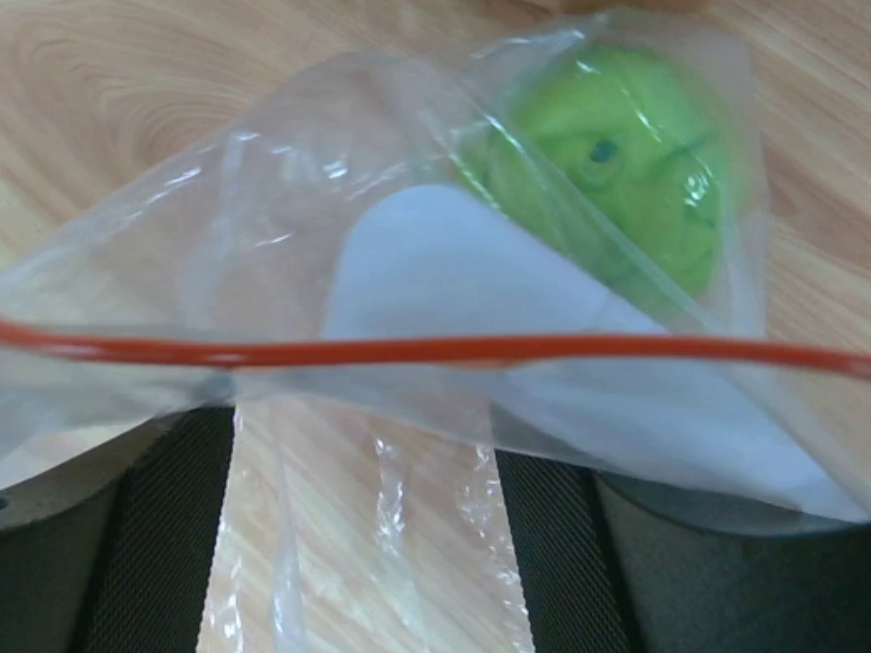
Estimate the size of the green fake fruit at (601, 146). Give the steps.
Real size ~ 6.7 cm
Opposite edges: (521, 90), (718, 229)
Size in pixels = sqrt((718 - 521)**2 + (229 - 90)**2) = 241 px
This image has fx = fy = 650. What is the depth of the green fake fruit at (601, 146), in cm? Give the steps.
Distance = focal length * real size / size in pixels = 650 * 6.7 / 241 = 18.1 cm
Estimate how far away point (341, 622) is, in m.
0.230
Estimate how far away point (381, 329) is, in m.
0.200
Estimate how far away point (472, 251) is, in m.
0.189
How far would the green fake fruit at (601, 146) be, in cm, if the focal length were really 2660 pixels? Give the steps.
Distance = focal length * real size / size in pixels = 2660 * 6.7 / 241 = 74.0 cm
